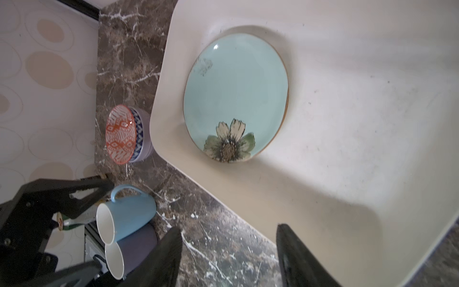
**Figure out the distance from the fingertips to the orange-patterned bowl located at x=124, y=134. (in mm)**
391 mm.

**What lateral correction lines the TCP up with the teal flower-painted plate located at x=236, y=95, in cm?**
1.5 cm right, roughly.

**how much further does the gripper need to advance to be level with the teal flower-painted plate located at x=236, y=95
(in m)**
It's 0.226 m.

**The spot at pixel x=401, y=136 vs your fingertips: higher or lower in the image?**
The spot at pixel x=401, y=136 is higher in the image.

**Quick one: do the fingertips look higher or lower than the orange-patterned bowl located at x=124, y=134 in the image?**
In the image, the fingertips appear lower than the orange-patterned bowl located at x=124, y=134.

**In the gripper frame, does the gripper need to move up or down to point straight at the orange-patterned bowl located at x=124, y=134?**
Go down.

